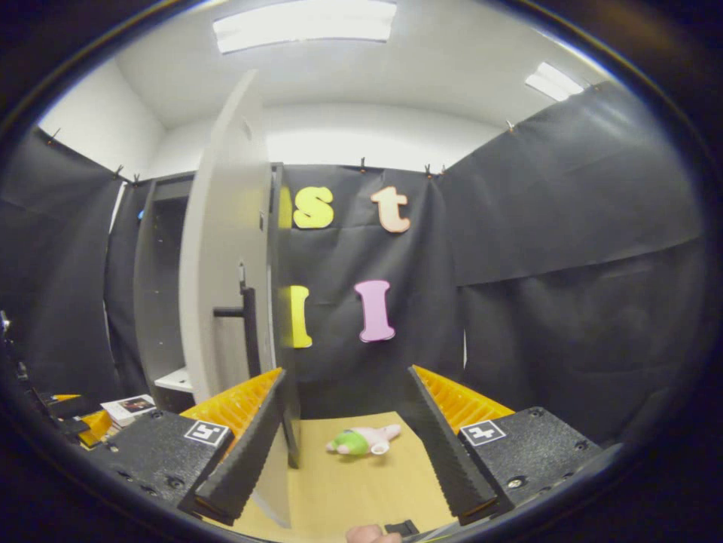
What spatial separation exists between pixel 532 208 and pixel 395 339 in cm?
83.8

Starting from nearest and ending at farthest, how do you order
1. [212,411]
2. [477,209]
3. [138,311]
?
1. [212,411]
2. [138,311]
3. [477,209]

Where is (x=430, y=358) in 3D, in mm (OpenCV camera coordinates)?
(320, 446, 1016)

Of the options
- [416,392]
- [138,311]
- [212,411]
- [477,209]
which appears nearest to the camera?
[212,411]

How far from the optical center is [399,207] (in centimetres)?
120.2

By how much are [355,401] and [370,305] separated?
513 millimetres

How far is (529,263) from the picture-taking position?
71.9 centimetres

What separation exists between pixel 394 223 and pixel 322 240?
14.13 inches

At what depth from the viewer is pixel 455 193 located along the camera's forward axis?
1118 millimetres

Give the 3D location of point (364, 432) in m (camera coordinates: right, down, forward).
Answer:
(0.018, 0.518, 0.553)

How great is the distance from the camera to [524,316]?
0.740 m

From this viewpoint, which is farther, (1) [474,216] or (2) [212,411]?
(1) [474,216]

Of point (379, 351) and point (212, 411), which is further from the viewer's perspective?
point (379, 351)

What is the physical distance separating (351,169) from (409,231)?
0.533 metres

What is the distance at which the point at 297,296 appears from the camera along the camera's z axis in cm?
103.5

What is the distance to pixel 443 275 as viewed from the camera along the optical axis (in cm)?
110.3

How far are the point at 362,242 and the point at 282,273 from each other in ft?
2.066

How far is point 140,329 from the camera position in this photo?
1.289 ft

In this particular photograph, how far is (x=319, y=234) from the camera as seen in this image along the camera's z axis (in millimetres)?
1117

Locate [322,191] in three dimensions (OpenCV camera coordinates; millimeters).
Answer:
(-195, -466, 1182)

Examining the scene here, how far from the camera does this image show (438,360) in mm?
1016

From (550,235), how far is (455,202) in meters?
0.571
